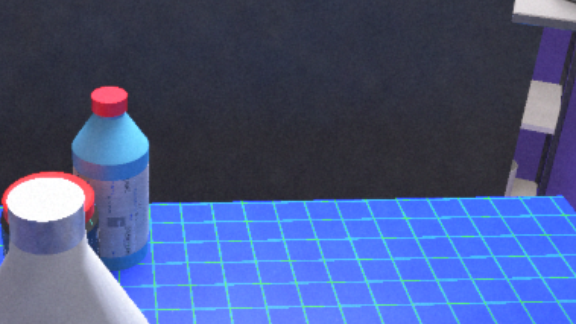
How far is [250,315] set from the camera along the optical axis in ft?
2.490

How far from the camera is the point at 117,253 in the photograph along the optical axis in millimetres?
780

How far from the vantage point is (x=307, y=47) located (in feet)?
3.194

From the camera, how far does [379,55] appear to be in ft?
3.261

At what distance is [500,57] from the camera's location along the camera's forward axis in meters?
1.021

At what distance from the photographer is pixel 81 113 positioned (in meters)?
0.966
